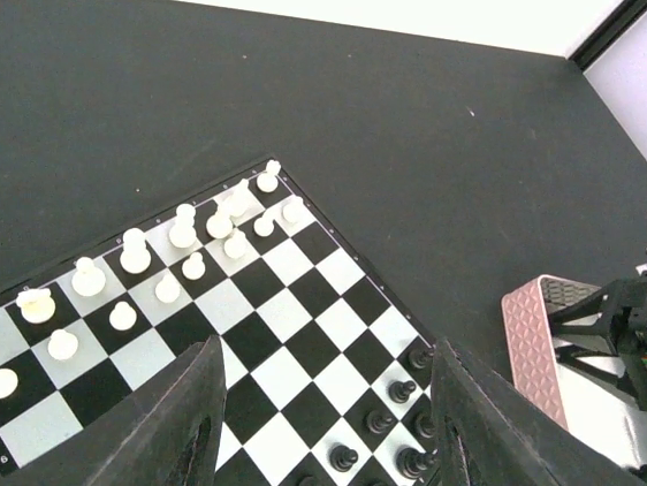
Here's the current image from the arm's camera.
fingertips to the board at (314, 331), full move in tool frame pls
left by 13 mm / down by 153 mm / forward by 193 mm

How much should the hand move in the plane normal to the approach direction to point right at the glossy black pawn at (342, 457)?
right by 7 mm / down by 194 mm

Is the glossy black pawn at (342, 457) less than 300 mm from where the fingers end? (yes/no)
yes

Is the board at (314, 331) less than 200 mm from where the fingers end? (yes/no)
no

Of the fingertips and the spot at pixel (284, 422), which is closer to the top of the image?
the fingertips

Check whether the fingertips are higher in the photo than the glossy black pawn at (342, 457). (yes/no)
yes

